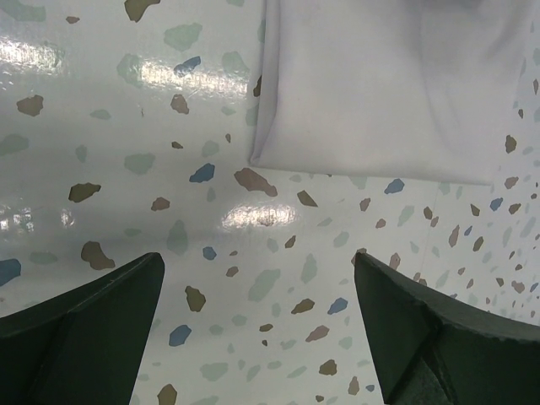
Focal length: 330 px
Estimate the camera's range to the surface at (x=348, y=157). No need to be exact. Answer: Approx. 23 cm.
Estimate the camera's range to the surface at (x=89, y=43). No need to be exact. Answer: Approx. 15 cm.
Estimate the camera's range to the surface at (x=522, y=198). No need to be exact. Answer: Approx. 33 cm.
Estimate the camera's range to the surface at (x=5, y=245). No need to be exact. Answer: Approx. 16 cm.
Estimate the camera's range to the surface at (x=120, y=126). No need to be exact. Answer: Approx. 17 cm.
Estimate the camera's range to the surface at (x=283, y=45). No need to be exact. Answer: Approx. 19 cm.
